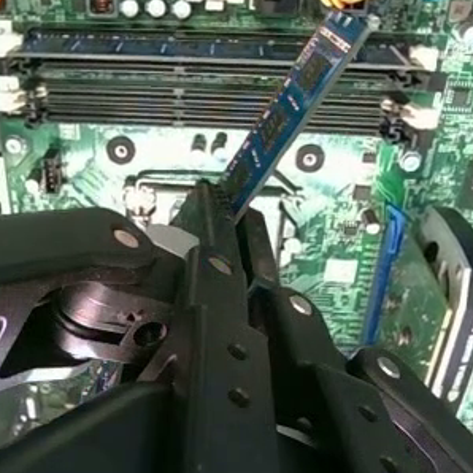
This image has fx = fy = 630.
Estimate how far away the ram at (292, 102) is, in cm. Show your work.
True size ~ 5.3 cm
Edges: (227, 194), (355, 14)
Size in the image = sqrt((355 - 227)**2 + (194 - 14)**2) = 221 px
Distance from the camera = focal length * true size / size in the image = 630 * 5.3 / 221 = 15.1 cm
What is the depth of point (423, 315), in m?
0.217
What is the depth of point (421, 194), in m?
0.252
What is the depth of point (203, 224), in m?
0.147
